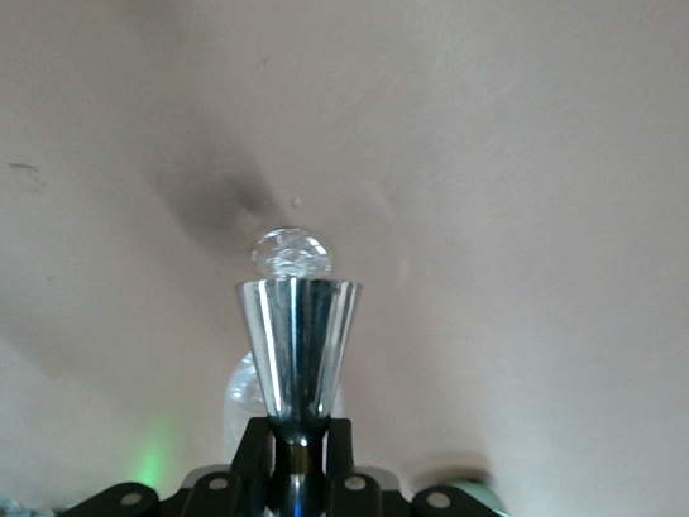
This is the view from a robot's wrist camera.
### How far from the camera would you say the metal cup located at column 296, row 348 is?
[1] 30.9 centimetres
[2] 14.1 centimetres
2

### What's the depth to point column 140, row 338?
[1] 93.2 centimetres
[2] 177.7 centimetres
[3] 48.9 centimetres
3

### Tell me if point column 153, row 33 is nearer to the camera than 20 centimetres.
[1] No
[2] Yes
1

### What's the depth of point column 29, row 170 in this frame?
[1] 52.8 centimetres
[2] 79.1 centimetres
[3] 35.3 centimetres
3

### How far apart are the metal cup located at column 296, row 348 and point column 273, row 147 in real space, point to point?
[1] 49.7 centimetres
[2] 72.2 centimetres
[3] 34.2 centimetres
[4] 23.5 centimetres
4

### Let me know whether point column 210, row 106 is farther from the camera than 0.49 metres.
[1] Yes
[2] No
2

